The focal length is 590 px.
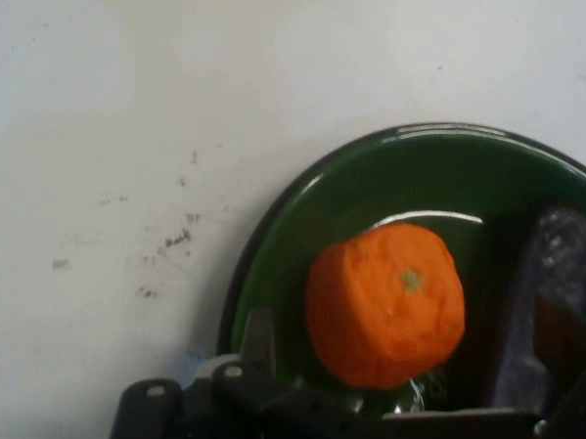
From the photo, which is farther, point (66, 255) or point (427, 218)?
point (427, 218)

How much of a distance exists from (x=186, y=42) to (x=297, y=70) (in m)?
0.057

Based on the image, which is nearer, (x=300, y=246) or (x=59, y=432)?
(x=59, y=432)

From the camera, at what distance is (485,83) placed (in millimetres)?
331

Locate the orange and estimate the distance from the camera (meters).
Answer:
[384,307], 0.222 meters

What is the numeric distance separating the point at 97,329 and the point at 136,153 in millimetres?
80

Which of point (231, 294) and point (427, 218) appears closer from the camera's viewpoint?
point (231, 294)

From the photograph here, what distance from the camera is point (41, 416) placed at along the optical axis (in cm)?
22.1

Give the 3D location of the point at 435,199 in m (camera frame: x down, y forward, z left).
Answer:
(-0.010, 0.288, -0.069)

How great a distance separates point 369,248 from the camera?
232 millimetres

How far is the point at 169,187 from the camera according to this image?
10.40 inches

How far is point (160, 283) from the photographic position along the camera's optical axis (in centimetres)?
24.8

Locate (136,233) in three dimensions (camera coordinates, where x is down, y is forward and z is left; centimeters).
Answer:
(0.6, 25.3, 6.7)

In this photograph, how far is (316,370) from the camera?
251 millimetres

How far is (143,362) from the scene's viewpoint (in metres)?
0.236

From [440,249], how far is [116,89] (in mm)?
163

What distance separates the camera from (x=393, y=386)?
23.6 centimetres

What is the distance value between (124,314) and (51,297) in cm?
2.9
